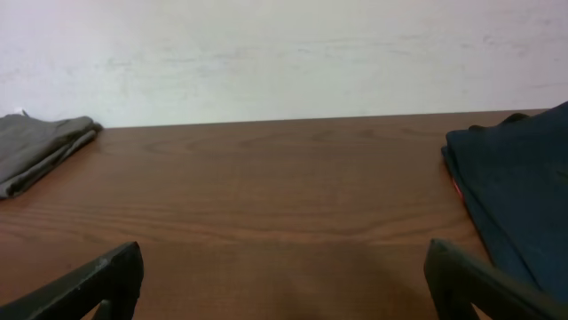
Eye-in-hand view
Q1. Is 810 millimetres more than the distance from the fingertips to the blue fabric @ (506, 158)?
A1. yep

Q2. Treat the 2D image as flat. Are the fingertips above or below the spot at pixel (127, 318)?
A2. above

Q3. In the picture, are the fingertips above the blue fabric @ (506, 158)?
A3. nope

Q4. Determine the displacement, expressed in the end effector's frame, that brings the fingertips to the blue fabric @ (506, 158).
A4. 300 millimetres right, 87 millimetres down, 279 millimetres forward

